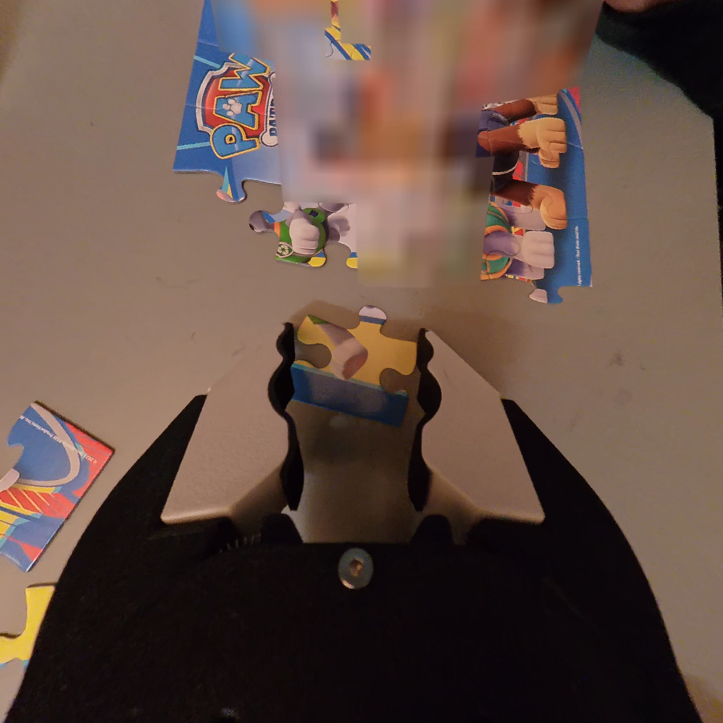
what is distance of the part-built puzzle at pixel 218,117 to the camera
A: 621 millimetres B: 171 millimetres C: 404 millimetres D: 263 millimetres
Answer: B: 171 millimetres
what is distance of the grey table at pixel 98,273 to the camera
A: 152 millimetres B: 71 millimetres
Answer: A: 152 millimetres
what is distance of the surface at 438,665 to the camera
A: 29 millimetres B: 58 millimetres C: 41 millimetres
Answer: C: 41 millimetres
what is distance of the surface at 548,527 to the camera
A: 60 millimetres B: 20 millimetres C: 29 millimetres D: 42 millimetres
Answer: A: 60 millimetres
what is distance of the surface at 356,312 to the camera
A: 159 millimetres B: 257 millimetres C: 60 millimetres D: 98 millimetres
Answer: A: 159 millimetres
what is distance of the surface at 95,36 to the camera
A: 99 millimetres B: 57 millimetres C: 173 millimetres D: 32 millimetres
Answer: C: 173 millimetres
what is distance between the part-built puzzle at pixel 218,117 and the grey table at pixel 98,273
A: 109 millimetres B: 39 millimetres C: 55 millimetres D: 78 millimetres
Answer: A: 109 millimetres
